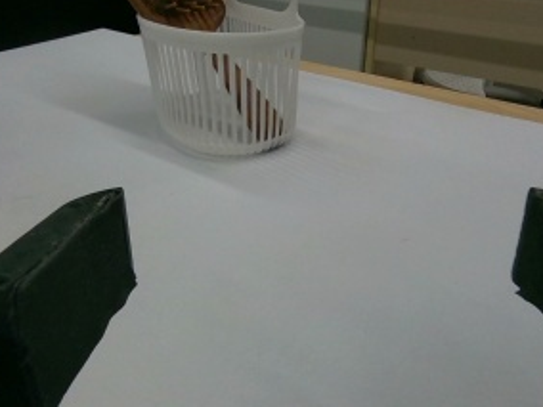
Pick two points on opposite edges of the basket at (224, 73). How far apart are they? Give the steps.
Actual span ≈ 11.4 cm
Edges: (150, 73), (300, 43)
Span in pixels = √((300 − 150)² + (73 − 43)²) = 153 px
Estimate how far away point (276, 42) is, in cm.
27.5
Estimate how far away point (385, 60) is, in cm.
153.1
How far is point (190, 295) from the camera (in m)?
0.206
